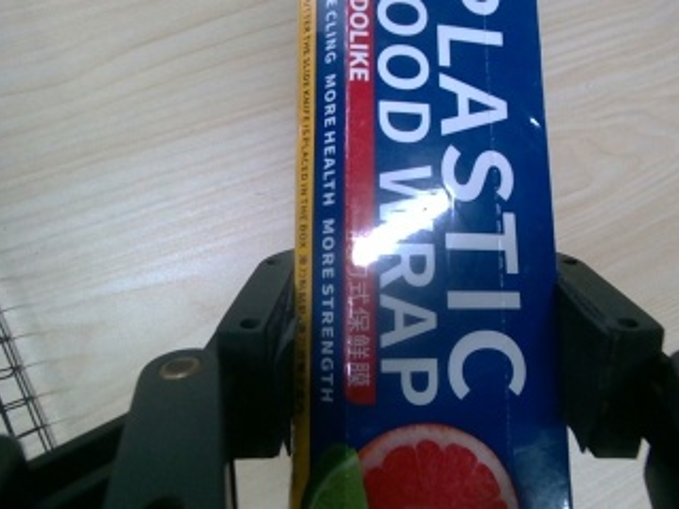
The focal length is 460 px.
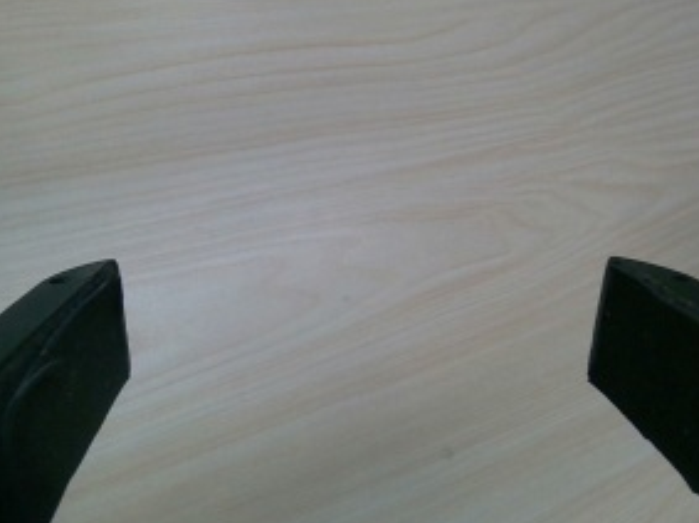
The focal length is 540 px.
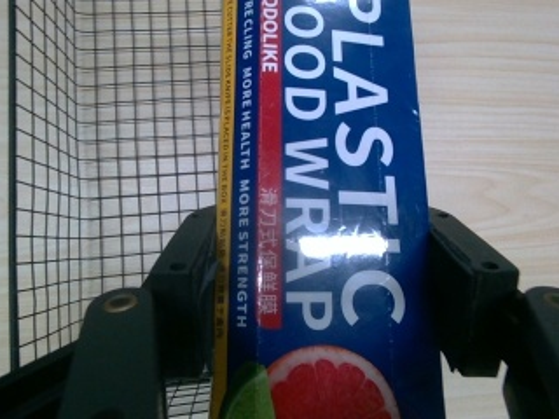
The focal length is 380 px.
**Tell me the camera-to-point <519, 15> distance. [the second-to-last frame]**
34.7 centimetres

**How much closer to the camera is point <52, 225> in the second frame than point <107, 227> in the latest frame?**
3.3 centimetres

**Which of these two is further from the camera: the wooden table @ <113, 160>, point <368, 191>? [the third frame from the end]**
the wooden table @ <113, 160>

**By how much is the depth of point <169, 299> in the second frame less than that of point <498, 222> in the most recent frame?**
5.1 centimetres

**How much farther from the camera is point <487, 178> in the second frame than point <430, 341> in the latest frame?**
22.2 centimetres

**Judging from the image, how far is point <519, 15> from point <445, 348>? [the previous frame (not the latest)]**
22.4 centimetres

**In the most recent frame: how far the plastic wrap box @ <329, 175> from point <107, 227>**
21.0 centimetres

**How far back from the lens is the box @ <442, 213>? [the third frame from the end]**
8.4 centimetres

